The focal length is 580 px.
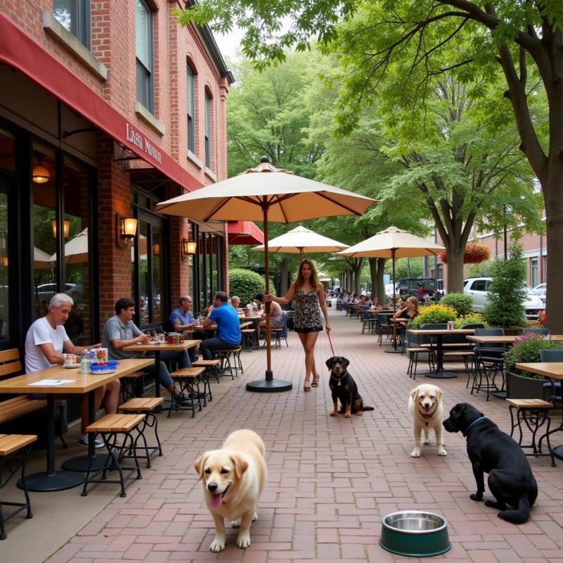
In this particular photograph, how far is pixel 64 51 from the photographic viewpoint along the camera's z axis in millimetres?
7148

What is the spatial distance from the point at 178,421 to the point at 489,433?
4.31 m

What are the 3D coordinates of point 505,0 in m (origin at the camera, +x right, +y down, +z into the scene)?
(3.41, -4.28, 8.82)

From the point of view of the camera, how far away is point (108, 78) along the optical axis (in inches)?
330

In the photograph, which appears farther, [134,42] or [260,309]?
[260,309]

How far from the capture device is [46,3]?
6680 millimetres

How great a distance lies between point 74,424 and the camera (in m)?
7.30

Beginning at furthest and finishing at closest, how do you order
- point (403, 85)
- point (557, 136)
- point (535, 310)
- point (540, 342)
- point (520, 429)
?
point (535, 310) → point (403, 85) → point (557, 136) → point (540, 342) → point (520, 429)

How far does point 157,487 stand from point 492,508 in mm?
2744

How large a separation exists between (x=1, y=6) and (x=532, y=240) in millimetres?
42303

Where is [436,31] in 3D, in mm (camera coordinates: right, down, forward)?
(3054, -4924, 11414)

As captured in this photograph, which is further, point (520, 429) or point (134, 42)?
point (134, 42)

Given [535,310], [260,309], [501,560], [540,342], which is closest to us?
[501,560]

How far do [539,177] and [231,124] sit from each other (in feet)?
67.5

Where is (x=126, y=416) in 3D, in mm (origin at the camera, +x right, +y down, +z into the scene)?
(-1429, 1247, 5340)

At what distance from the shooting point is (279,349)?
16672 millimetres

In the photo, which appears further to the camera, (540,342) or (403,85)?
(403,85)

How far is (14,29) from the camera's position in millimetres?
4086

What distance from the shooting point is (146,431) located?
7.02m

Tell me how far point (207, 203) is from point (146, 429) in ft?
12.7

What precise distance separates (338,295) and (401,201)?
118ft

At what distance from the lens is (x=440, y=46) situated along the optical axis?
11.5 meters

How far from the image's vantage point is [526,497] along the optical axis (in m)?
4.16
